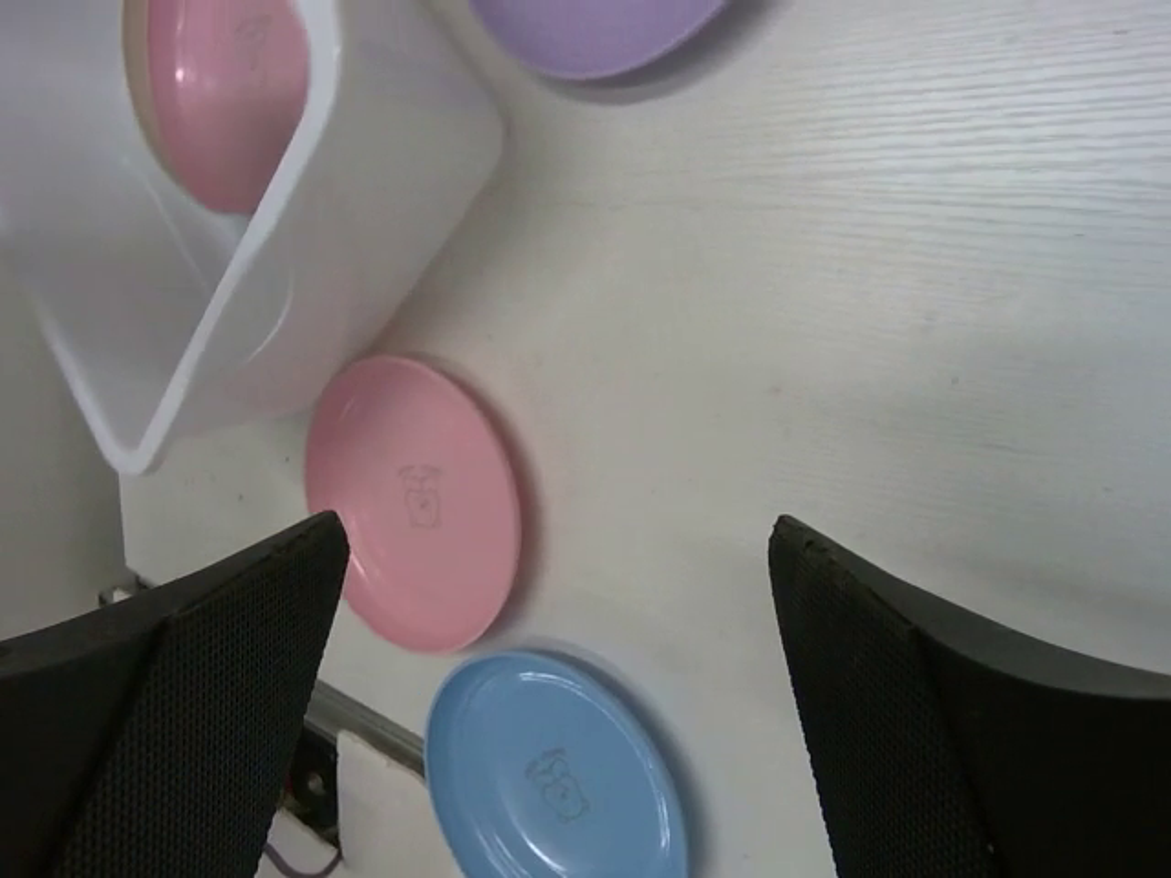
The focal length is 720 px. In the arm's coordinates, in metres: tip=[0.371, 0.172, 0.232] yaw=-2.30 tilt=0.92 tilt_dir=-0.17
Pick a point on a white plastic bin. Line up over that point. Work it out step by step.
White plastic bin: at (225, 311)
Going straight down, the gripper lands at: (845, 431)
Gap right in the image ~ -0.254 m
Gap up in the image ~ 0.053 m
Image right, in the arm's axes = (cos(yaw), sin(yaw)) = (cos(-2.30), sin(-2.30)) = (-0.666, -0.746)
Image up, in the arm's axes = (-sin(yaw), cos(yaw)) = (0.746, -0.666)
Move = gap right * image right + gap up * image up = -0.254 * (-0.666, -0.746) + 0.053 * (0.746, -0.666) = (0.209, 0.154) m
Target = tip + move = (0.371, 0.172) + (0.209, 0.154) = (0.580, 0.326) m
Distance to move = sqrt(0.209**2 + 0.154**2) = 0.260 m
Already lined up (within 0.02 m)? 0.260 >= 0.02, so no
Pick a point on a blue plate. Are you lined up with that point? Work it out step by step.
Blue plate: at (551, 785)
Going straight down, the gripper lands at: (845, 431)
Gap right in the image ~ -0.170 m
Gap up in the image ~ -0.242 m
Image right, in the arm's axes = (cos(yaw), sin(yaw)) = (cos(-2.30), sin(-2.30)) = (-0.666, -0.746)
Image up, in the arm's axes = (-sin(yaw), cos(yaw)) = (0.746, -0.666)
Move = gap right * image right + gap up * image up = -0.170 * (-0.666, -0.746) + (-0.242) * (0.746, -0.666) = (-0.067, 0.288) m
Target = tip + move = (0.371, 0.172) + (-0.067, 0.288) = (0.304, 0.460) m
Distance to move = sqrt((-0.067)**2 + 0.288**2) = 0.296 m
Lined up (within 0.02 m)? 0.296 >= 0.02, so no
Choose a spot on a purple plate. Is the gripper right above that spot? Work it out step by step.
Purple plate: at (562, 37)
Going straight down, the gripper lands at: (845, 431)
Gap right in the image ~ -0.148 m
Gap up in the image ~ 0.195 m
Image right, in the arm's axes = (cos(yaw), sin(yaw)) = (cos(-2.30), sin(-2.30)) = (-0.666, -0.746)
Image up, in the arm's axes = (-sin(yaw), cos(yaw)) = (0.746, -0.666)
Move = gap right * image right + gap up * image up = -0.148 * (-0.666, -0.746) + 0.195 * (0.746, -0.666) = (0.244, -0.019) m
Target = tip + move = (0.371, 0.172) + (0.244, -0.019) = (0.615, 0.153) m
Distance to move = sqrt(0.244**2 + (-0.019)**2) = 0.245 m
Lined up (within 0.02 m)? 0.245 >= 0.02, so no
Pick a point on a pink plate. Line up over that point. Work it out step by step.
Pink plate: at (408, 461)
Going straight down, the gripper lands at: (845, 431)
Gap right in the image ~ -0.283 m
Gap up in the image ~ -0.041 m
Image right, in the arm's axes = (cos(yaw), sin(yaw)) = (cos(-2.30), sin(-2.30)) = (-0.666, -0.746)
Image up, in the arm's axes = (-sin(yaw), cos(yaw)) = (0.746, -0.666)
Move = gap right * image right + gap up * image up = -0.283 * (-0.666, -0.746) + (-0.041) * (0.746, -0.666) = (0.158, 0.238) m
Target = tip + move = (0.371, 0.172) + (0.158, 0.238) = (0.529, 0.410) m
Distance to move = sqrt(0.158**2 + 0.238**2) = 0.286 m
Already lined up (within 0.02 m)? 0.286 >= 0.02, so no
